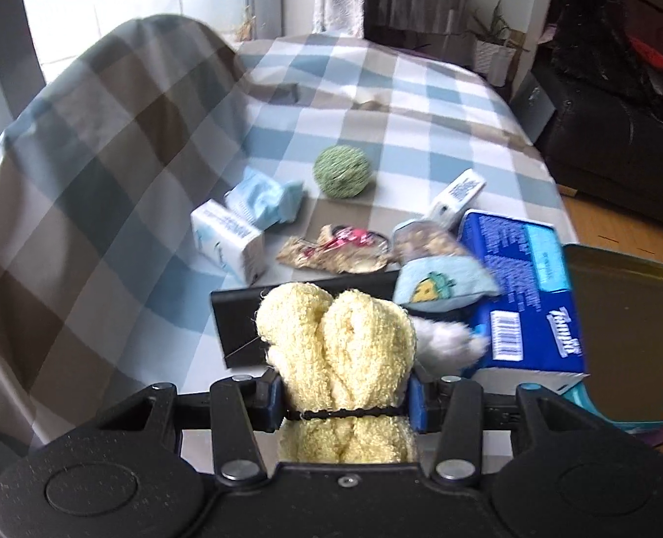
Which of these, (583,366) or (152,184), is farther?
(152,184)

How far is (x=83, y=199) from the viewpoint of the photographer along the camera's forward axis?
0.238 meters

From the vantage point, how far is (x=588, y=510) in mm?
39

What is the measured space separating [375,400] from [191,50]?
1.549 ft

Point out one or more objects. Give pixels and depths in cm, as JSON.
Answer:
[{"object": "light blue pouch", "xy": [445, 283], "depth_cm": 24.9}, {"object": "blue tissue pack", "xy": [523, 301], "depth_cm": 25.6}, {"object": "black folder", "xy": [243, 320], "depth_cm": 26.9}, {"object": "checked tablecloth", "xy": [101, 232], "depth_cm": 25.5}, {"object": "yellow towel roll", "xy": [342, 350], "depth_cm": 11.4}, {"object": "green ball", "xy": [344, 172], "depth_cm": 37.6}]

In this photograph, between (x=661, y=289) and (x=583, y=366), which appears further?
(x=661, y=289)

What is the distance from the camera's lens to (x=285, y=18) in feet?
3.759

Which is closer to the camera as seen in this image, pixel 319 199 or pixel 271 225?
pixel 271 225

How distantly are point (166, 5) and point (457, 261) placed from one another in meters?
1.578

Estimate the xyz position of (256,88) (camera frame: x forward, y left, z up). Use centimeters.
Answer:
(51.4, 12.0, 28.1)

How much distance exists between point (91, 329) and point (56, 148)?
147 mm

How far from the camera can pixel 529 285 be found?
0.871 ft

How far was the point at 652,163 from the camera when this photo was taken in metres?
0.778

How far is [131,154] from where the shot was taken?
28.9cm

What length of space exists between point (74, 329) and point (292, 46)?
638mm

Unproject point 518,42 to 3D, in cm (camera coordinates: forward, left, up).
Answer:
(95.3, -62.4, 78.4)

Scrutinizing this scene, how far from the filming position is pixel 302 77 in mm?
560

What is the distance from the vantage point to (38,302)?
0.639 feet
